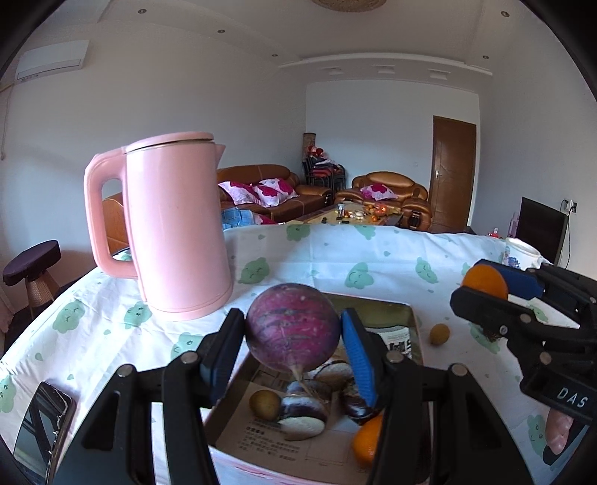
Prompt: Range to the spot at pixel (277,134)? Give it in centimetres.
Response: Depth: 361.2 centimetres.

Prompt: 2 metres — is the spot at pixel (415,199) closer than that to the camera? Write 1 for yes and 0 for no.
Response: 0

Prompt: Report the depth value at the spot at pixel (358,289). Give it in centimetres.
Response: 34.8 centimetres, roughly.

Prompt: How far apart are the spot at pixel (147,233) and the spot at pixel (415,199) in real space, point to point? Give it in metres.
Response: 3.751 metres or so.

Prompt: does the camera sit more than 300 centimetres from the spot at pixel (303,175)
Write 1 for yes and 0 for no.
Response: 1

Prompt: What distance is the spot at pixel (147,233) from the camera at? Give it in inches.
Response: 8.8 inches from the camera.

